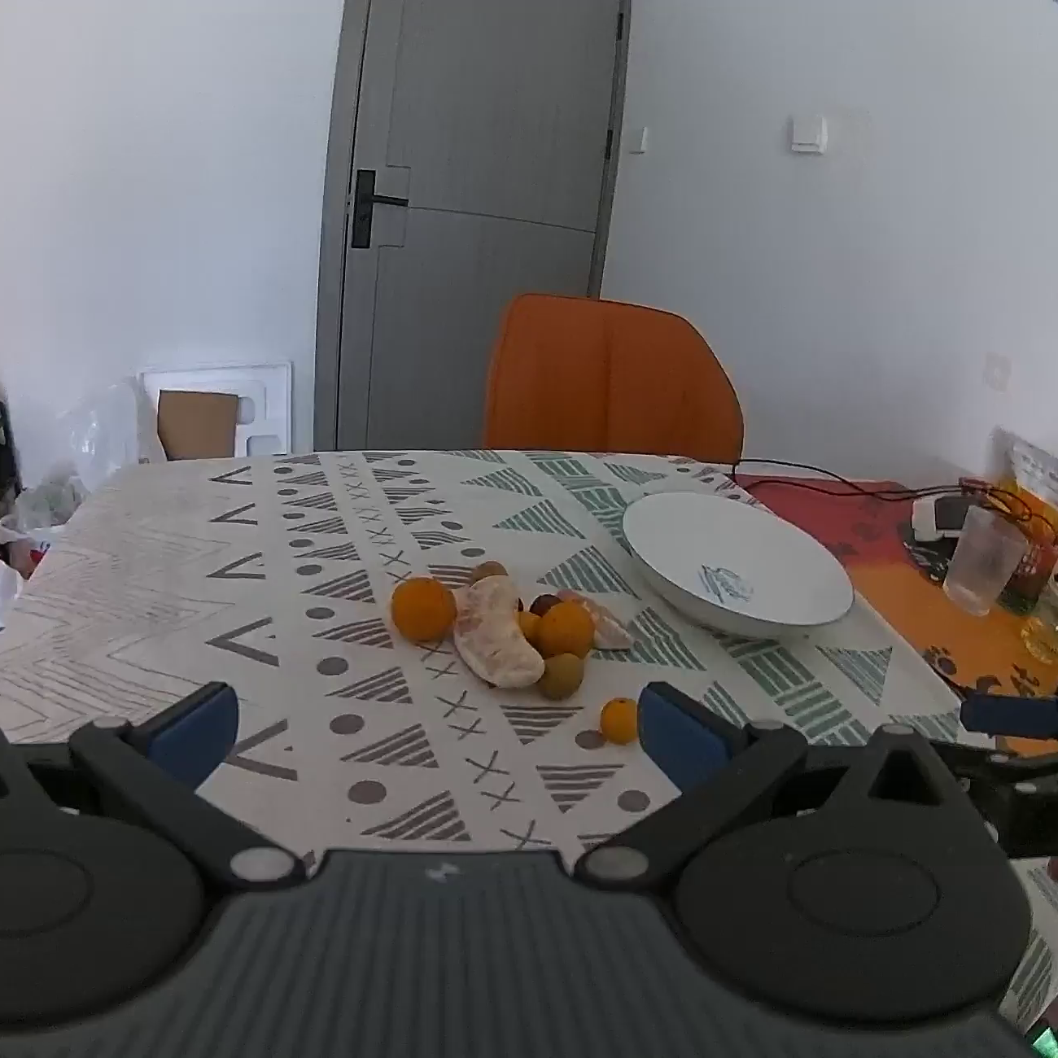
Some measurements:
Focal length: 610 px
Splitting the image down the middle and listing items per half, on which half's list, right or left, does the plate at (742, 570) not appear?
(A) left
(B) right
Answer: (A) left
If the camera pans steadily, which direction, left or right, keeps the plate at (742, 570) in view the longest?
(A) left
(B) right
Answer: (B) right
